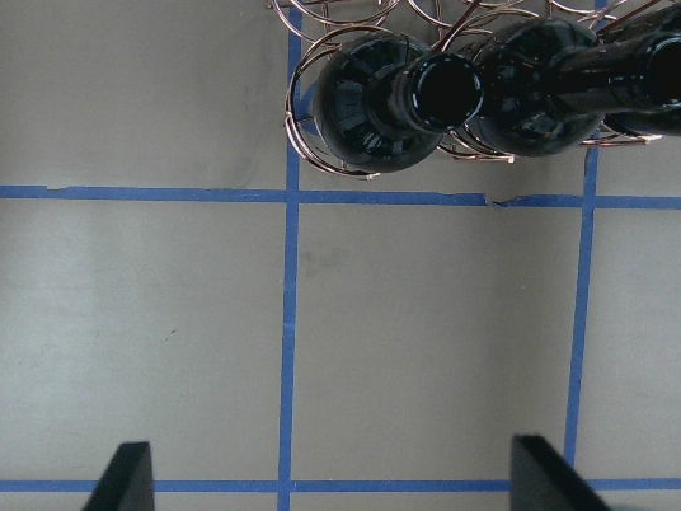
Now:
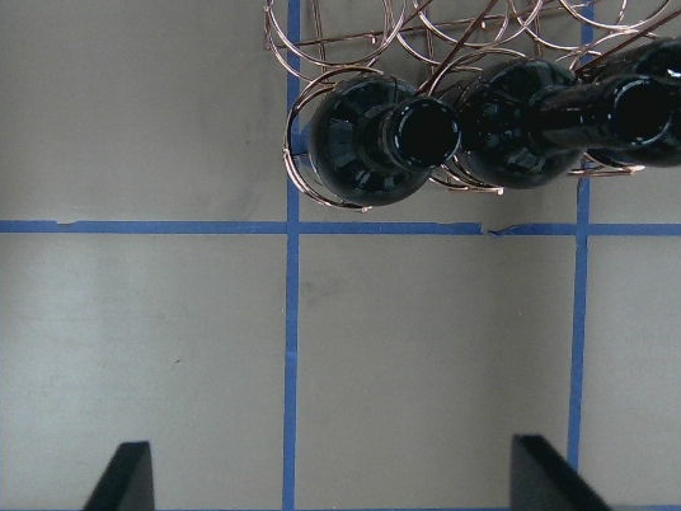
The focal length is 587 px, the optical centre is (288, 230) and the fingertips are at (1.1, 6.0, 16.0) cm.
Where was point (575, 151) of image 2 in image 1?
[595, 116]
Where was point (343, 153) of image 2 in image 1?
[351, 115]
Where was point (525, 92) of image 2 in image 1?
[544, 53]
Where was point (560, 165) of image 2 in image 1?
[577, 132]
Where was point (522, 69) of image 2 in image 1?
[540, 29]
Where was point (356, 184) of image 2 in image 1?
[363, 149]
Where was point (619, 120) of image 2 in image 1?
[650, 80]
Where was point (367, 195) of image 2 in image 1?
[374, 160]
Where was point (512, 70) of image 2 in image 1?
[529, 30]
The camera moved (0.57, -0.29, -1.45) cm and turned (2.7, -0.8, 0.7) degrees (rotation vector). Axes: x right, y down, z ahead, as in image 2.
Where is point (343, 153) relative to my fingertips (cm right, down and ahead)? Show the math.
Same point in image 1: (351, 115)
Lens distortion: small
With the camera's turn undone = (351, 115) rotated by (-2.7, 0.8, -0.7) degrees = (358, 143)
Shift in x = 358 - 343 = 15 px
Pixels from centre = 358 - 288 = 70 px
Depth = (focal length * move right - pixels from centre * move ahead) / shift = (587 * 0.57 - 70 * (-1.45)) / 15 = (334.59 - (-101.5)) / 15 = 436.09 / 15 = 29.1 cm
Right of the camera = (x - centre x) * depth / focal length = (343 - 288) * 29.1 / 587 = 2.7 cm
Down from the camera = (y - centre y) * depth / focal length = (153 - 230) * 29.1 / 587 = -3.8 cm
Offset = (right, down, depth) - fingertips = (2.7, -3.8, 29.1) - (1.1, 6.0, 16.0) = (1.6, -9.8, 13.1) cm
Between the fingers? no
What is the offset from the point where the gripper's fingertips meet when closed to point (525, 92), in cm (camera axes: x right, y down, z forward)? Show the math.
Same point in image 1: (544, 53)
Lens distortion: small
With the camera's turn undone = (544, 53) rotated by (-2.7, 0.8, -0.7) degrees = (548, 79)
Shift in x = 548 - 525 = 23 px
Pixels from centre = 548 - 288 = 260 px
Depth = (focal length * move right - pixels from centre * move ahead) / shift = (587 * 0.57 - 260 * (-1.45)) / 23 = (334.59 - (-377)) / 23 = 711.59 / 23 = 30.9 cm
Right of the camera = (x - centre x) * depth / focal length = (525 - 288) * 30.9 / 587 = 12.5 cm
Down from the camera = (y - centre y) * depth / focal length = (92 - 230) * 30.9 / 587 = -7.3 cm
Offset = (right, down, depth) - fingertips = (12.5, -7.3, 30.9) - (1.1, 6.0, 16.0) = (11.4, -13.3, 14.9) cm
Between the fingers? no
